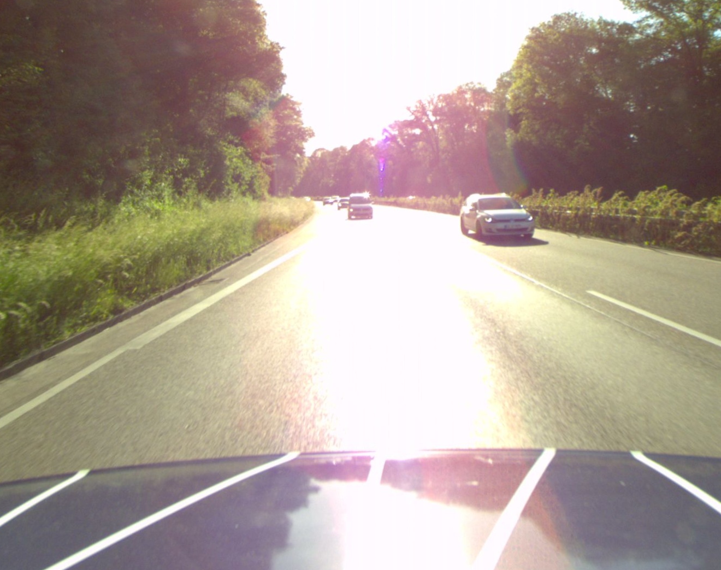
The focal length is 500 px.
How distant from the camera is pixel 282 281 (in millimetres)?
10479

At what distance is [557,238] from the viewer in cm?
1688

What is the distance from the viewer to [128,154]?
52.1ft

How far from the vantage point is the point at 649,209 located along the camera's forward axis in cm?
1352

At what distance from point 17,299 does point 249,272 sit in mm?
6391

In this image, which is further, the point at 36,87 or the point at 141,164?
the point at 141,164

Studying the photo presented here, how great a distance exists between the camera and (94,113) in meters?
15.3

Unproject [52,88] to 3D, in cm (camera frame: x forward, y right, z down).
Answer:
(1489, -943, -603)

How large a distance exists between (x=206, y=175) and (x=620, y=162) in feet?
142

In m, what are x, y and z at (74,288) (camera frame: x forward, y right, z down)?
(6.12, -3.36, -0.01)

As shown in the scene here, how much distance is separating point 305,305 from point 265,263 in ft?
18.3

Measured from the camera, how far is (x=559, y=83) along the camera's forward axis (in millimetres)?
63686

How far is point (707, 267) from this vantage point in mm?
9779

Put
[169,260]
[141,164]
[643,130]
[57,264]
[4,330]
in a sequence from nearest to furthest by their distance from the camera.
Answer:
[4,330], [57,264], [169,260], [141,164], [643,130]

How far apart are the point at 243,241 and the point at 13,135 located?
20.1ft

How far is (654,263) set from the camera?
1059cm

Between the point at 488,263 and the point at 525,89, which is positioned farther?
the point at 525,89

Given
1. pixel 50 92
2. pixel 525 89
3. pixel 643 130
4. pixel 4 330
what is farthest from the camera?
pixel 525 89

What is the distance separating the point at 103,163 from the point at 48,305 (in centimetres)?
1039

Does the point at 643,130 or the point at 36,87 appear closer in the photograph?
the point at 36,87

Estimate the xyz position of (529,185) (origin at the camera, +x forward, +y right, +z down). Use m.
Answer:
(65.79, 23.18, -13.63)

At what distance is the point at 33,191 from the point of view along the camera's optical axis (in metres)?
11.7

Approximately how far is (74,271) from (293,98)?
210 ft
